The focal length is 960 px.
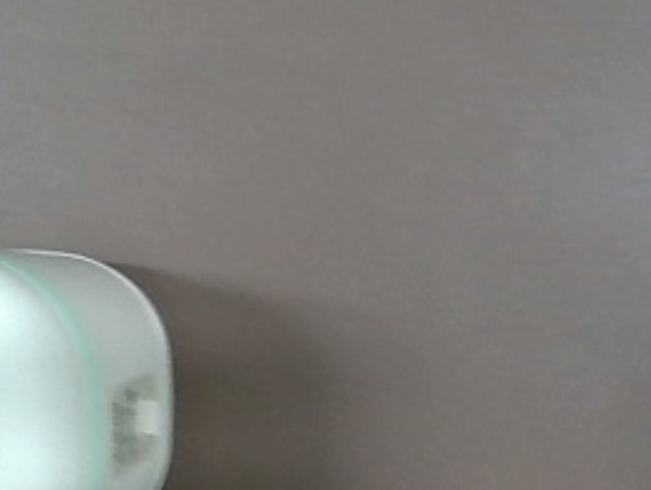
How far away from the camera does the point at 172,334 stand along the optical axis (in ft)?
1.84

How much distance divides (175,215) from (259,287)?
0.06 m

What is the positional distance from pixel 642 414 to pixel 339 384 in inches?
6.82

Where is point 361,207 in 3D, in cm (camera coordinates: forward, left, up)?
(54.4, -2.1, 2.0)

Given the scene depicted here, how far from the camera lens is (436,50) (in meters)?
0.54

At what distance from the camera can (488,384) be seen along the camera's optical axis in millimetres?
532

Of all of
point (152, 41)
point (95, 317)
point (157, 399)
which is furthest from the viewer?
point (152, 41)

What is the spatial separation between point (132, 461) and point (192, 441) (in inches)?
3.61

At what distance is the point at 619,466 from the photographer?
1.706 feet

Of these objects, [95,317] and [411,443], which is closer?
[95,317]

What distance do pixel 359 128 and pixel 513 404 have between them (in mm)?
177

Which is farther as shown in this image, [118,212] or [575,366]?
[118,212]

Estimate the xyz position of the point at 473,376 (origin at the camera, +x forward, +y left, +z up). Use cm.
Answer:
(53.4, -8.4, -7.5)

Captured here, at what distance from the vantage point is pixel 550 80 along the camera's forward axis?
1.737 feet

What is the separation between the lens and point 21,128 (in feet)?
1.88

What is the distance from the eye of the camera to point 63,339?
1.321 ft

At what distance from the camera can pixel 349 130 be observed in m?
0.55

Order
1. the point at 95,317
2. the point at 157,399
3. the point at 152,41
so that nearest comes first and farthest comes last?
the point at 95,317, the point at 157,399, the point at 152,41

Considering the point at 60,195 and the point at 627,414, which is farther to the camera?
the point at 60,195

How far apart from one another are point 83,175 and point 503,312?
249 millimetres

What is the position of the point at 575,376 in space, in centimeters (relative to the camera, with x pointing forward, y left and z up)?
(52.5, -14.1, -7.4)

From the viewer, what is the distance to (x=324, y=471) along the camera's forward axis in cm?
54.6

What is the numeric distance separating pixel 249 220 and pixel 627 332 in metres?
0.22
